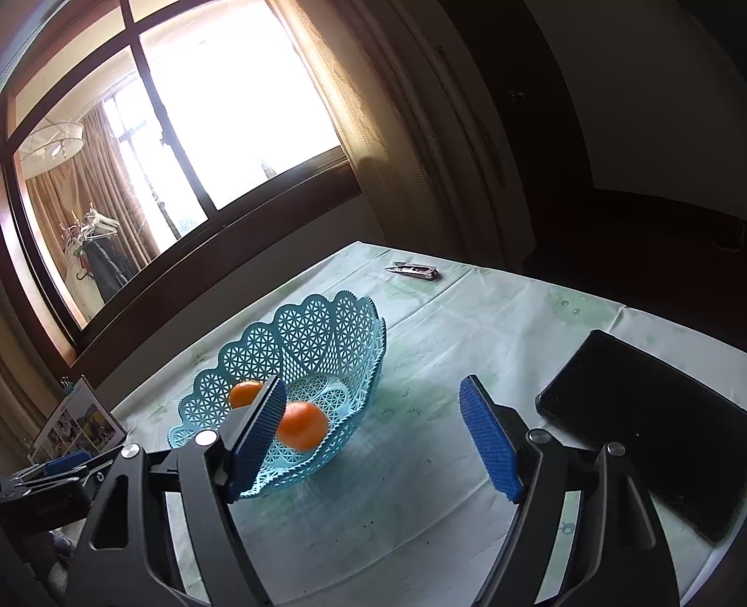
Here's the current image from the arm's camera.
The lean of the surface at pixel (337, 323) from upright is 37°.
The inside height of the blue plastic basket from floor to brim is 5.3 centimeters.
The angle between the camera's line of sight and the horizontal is 27°.
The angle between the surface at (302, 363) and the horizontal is 36°.
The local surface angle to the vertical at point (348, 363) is 54°.
